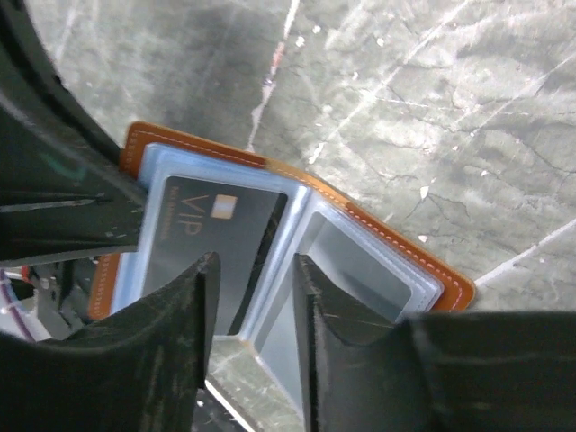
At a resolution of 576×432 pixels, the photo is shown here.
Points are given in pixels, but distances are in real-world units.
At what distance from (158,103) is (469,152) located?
0.561 feet

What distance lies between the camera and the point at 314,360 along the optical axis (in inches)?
3.55

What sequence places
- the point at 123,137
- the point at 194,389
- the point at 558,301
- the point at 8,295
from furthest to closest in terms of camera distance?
the point at 8,295 > the point at 123,137 > the point at 558,301 > the point at 194,389

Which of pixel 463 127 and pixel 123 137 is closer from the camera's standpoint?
pixel 463 127

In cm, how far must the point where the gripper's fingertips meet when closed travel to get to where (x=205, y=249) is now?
3.4

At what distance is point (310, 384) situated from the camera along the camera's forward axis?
0.101 metres

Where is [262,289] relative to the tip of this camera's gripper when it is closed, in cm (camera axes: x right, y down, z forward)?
(-0.1, 1.9, 4.7)

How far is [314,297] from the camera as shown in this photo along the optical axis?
0.321 feet

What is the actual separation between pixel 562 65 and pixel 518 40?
1.5 cm

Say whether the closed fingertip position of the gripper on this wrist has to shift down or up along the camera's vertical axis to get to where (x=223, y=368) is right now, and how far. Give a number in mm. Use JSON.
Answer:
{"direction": "down", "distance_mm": 74}

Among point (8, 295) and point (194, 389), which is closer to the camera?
point (194, 389)

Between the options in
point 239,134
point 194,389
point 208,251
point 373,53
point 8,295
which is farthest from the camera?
point 8,295

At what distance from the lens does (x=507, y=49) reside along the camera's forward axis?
12.6 cm

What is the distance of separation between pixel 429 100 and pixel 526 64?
3.0 centimetres

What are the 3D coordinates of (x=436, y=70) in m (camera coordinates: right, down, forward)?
(0.052, -0.051, 0.138)

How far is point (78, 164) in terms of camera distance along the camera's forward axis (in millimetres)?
147

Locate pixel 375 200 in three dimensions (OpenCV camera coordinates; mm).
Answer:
(35, -6, 160)

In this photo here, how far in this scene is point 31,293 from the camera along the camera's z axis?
401mm

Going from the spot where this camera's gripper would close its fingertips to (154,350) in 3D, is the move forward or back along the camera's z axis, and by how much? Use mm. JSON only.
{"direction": "back", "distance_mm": 77}

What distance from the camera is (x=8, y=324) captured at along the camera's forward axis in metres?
0.437

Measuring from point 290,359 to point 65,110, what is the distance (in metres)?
0.152

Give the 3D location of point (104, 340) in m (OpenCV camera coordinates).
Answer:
(-0.033, 0.022, 0.068)

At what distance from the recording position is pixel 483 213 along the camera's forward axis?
138 millimetres

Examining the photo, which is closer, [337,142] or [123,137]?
[337,142]

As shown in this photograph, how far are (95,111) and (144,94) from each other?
0.058 m

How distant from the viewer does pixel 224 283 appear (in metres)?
0.185
